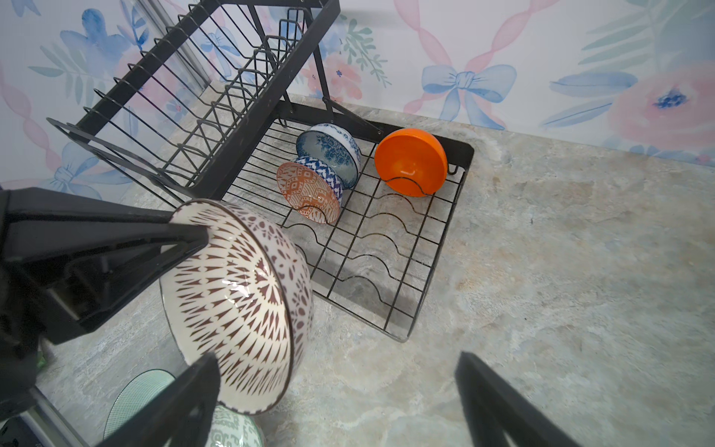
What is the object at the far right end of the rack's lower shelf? It is a plain orange bowl.
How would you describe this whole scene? A black gripper holds a patterned bowl near a black wire rack on a mottled stone-like surface. Several other bowls are in the rack, and pale green dishware sits at the bottom of the view. The backdrop is decorated with pastel flowers, ribbons and bows.
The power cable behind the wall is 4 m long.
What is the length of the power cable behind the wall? The power cable is 4 m long.
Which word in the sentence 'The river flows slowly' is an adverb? The adverb is 'slowly'.
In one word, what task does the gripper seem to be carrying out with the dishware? Racking
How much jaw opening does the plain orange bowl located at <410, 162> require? 11.1 centimetres
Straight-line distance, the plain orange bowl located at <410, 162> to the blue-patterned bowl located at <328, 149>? 14.8 centimetres
